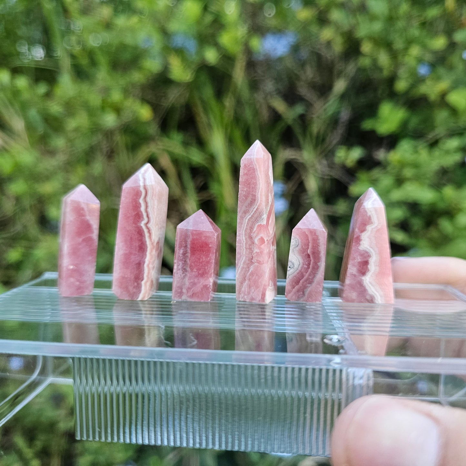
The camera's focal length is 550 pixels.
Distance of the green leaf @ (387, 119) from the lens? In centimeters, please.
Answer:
41.8 centimeters
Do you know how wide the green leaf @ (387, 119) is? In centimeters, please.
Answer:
2.4 centimeters
